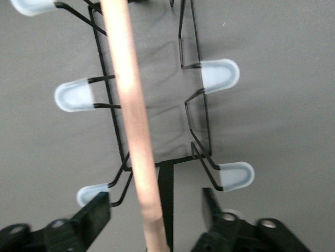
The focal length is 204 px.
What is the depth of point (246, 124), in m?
0.292
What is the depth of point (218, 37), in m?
0.269
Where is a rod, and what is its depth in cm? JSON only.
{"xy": [128, 105], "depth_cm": 10.4}
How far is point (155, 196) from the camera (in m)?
0.118
